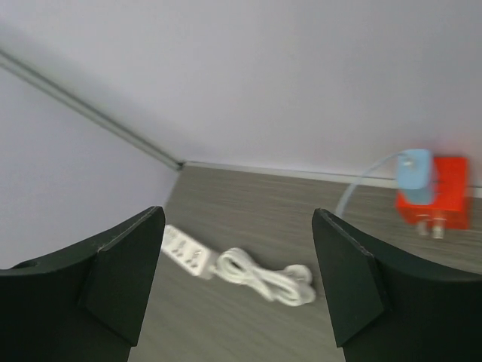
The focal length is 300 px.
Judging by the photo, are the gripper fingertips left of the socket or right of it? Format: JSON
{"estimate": "right"}

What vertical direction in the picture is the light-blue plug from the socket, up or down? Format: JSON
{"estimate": "up"}

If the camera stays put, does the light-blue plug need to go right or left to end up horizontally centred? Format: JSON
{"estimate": "left"}

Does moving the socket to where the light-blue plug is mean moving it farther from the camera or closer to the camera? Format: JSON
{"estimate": "closer"}

